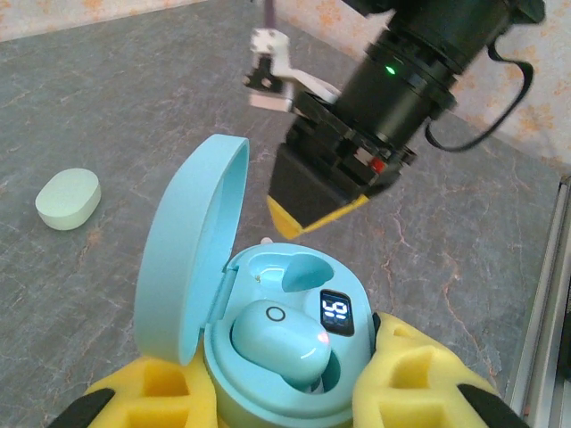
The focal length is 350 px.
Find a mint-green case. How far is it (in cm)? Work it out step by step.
Location: (68, 198)
Edge pixels: (45, 223), (94, 174)
Span in the image = √((94 − 45)² + (223 − 174)²) = 69 px
Physical span ≈ 5.9 cm
Distance = focal length × physical span / span in the image = 350 × 5.9 / 69 = 29.9 cm
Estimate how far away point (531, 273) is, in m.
0.397
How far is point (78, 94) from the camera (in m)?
0.428
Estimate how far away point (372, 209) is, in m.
0.408
